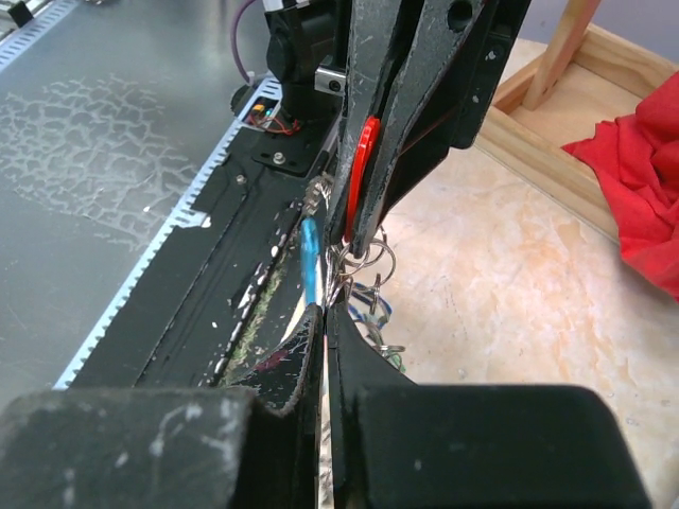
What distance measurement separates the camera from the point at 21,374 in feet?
1.196

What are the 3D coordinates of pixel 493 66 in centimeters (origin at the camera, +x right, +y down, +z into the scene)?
(5.9, -7.3, 15.6)

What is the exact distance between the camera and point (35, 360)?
371mm

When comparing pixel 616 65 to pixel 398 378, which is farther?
pixel 616 65

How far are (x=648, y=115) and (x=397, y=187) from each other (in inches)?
15.52

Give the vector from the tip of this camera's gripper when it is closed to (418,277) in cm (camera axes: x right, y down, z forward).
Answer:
(8.3, -0.1, 26.9)

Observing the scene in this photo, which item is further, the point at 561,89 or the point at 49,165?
the point at 561,89

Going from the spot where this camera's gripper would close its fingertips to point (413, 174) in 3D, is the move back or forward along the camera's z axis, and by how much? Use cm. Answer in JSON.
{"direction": "forward", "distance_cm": 2.6}

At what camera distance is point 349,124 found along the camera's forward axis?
0.443ft

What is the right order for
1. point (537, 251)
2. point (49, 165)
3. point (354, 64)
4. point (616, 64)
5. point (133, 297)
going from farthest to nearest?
point (616, 64)
point (49, 165)
point (537, 251)
point (133, 297)
point (354, 64)

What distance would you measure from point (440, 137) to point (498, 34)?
43 mm

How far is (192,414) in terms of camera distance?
0.032 metres

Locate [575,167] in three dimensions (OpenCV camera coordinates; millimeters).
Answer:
(241, -93, 420)

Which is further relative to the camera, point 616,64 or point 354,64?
point 616,64

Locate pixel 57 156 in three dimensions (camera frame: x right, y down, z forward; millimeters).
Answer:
(-330, -119, 482)

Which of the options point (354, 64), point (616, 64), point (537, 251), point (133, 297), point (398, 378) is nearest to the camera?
point (398, 378)

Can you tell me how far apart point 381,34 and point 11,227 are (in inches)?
18.68

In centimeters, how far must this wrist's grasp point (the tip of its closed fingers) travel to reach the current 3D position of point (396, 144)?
6.3

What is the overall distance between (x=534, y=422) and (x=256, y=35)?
675mm

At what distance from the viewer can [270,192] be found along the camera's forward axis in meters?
0.464

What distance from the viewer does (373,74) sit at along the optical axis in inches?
5.22

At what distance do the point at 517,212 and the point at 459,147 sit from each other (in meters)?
0.304

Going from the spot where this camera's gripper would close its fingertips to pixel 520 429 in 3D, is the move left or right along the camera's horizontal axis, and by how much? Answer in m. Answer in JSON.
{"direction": "right", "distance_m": 0.018}

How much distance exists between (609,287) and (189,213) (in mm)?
440

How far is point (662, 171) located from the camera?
40.9 centimetres

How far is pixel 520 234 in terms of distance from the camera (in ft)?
1.448

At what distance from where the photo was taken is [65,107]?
52.2 cm
